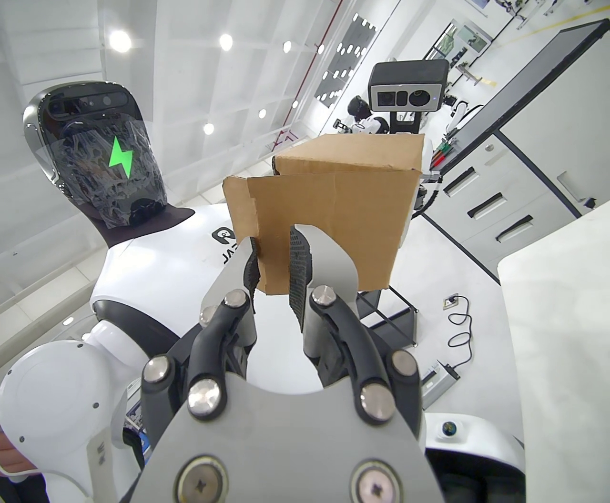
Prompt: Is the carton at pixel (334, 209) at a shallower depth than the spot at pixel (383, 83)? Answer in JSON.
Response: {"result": true}

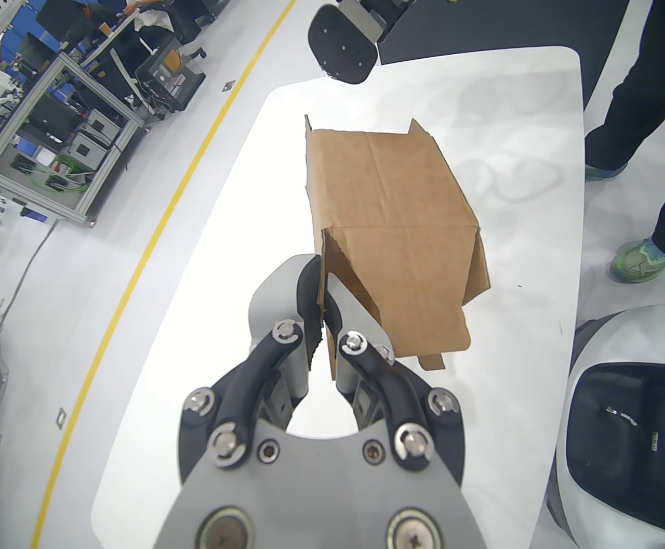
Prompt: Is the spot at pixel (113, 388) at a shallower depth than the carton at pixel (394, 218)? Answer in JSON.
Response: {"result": false}

